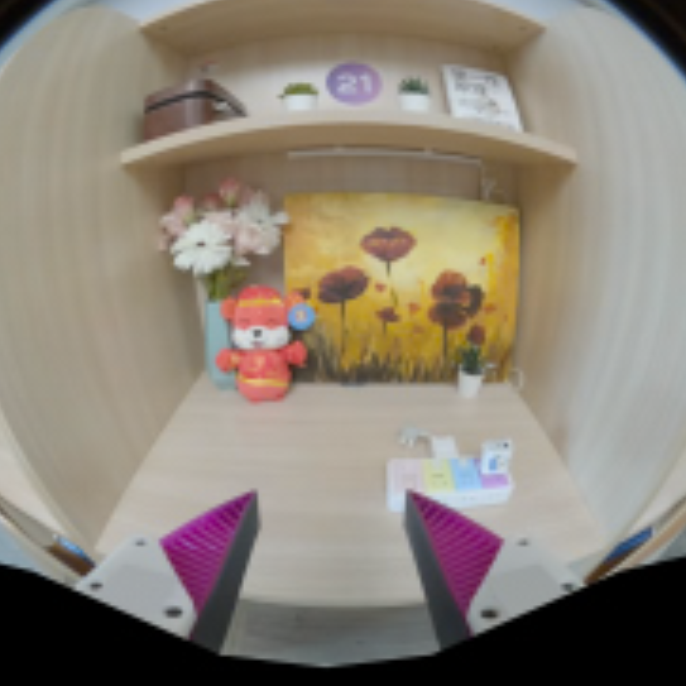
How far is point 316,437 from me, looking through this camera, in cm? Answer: Maybe 55 centimetres.
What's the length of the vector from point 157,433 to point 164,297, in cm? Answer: roughly 27 centimetres
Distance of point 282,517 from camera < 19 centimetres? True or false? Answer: False.
